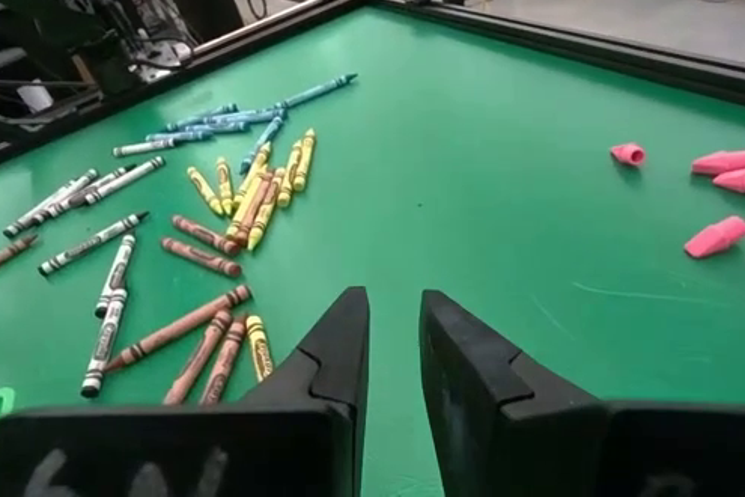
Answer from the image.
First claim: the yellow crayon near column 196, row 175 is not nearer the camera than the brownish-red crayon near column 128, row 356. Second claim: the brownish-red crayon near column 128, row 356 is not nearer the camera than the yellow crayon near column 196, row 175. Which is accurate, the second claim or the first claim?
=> The first claim
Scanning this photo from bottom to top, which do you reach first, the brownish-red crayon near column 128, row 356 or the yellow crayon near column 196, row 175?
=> The brownish-red crayon
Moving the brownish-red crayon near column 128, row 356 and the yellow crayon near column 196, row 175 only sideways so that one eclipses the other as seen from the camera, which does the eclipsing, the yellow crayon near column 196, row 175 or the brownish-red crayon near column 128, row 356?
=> The brownish-red crayon
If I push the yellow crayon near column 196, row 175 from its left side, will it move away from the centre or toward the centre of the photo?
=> Toward the centre
